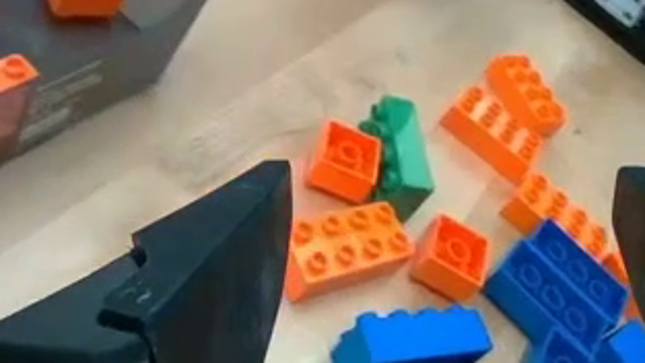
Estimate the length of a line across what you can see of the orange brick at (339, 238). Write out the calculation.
Physical size ≈ 3.5 cm
Opposite edges: (332, 213), (353, 284)
Apparent size = sqrt((353 - 332)^2 + (284 - 213)^2) = 74 px
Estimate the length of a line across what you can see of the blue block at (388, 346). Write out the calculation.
Physical size ≈ 7.1 cm
Opposite edges: (333, 360), (485, 323)
Apparent size = sqrt((485 - 333)^2 + (360 - 323)^2) = 156 px
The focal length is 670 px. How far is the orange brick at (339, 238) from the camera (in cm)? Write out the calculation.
Distance from the camera = focal length * physical size / apparent size = 670 * 3.5 / 74 = 31.7 cm
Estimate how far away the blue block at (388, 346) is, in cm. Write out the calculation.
Distance from the camera = focal length * physical size / apparent size = 670 * 7.1 / 156 = 30.5 cm
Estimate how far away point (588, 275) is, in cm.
38.5
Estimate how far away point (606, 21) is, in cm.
67.3
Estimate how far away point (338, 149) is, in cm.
35.6
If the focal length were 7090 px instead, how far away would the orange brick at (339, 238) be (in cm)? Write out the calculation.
Distance from the camera = focal length * physical size / apparent size = 7090 * 3.5 / 74 = 335.3 cm
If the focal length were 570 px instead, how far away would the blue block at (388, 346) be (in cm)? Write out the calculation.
Distance from the camera = focal length * physical size / apparent size = 570 * 7.1 / 156 = 25.9 cm
